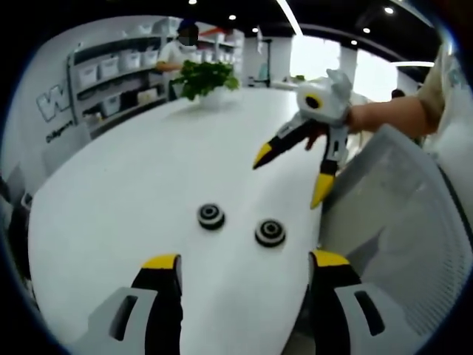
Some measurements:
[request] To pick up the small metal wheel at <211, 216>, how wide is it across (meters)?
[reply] About 0.041 m
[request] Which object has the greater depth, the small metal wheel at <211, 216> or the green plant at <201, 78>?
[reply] The green plant
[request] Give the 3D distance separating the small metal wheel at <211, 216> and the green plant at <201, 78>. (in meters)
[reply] About 0.718 m
